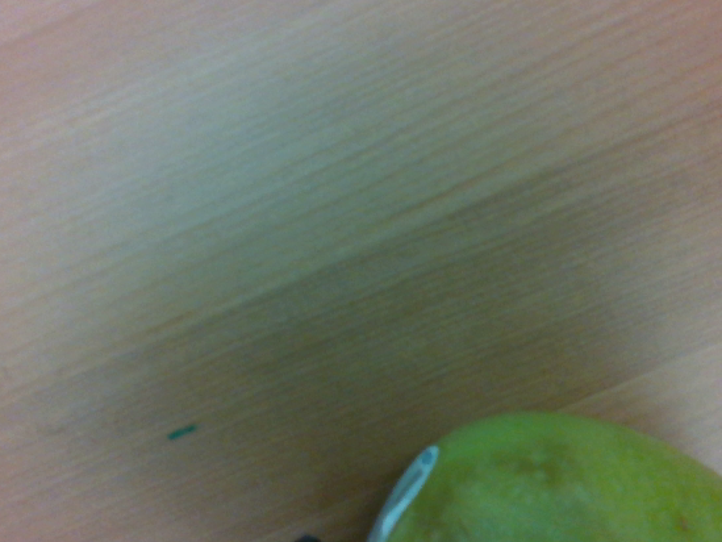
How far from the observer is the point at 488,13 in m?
0.130

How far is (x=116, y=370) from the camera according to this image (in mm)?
133

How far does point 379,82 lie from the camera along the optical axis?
13.0 centimetres

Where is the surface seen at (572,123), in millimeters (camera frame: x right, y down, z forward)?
(35, -25, 134)

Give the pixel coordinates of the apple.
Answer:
(576, 511)

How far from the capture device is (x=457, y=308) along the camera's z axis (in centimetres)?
13.7

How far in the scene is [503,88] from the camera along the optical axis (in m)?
0.132

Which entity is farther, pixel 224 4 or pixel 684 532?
pixel 224 4

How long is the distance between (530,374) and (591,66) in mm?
53

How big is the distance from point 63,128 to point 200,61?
0.024 meters

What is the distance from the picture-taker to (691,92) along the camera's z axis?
135 mm

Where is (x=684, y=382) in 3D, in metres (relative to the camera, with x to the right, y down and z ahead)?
(0.057, 0.020, 0.142)

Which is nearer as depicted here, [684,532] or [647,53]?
[684,532]

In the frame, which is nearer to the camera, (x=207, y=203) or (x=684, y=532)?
(x=684, y=532)

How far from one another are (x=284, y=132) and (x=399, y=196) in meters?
0.022

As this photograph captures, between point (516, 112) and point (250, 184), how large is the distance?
0.150 ft

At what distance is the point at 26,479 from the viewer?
13.4 centimetres

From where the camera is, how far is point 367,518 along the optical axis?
140 millimetres
